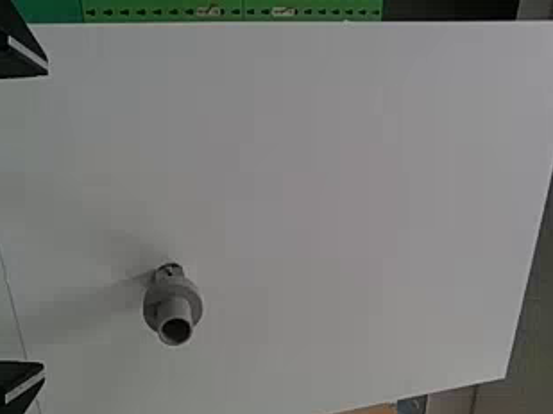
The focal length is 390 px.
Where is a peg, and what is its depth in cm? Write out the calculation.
Pixel: (174, 310)
Edge pixels: (144, 304), (201, 304)
Apparent span = 201 - 144 = 57 px
True span: about 6.4 cm
Depth = focal length * true span / apparent span = 390 * 6.4 / 57 = 43.8 cm
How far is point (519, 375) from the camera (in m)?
1.350
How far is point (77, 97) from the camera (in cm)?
41.9
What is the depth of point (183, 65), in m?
0.431
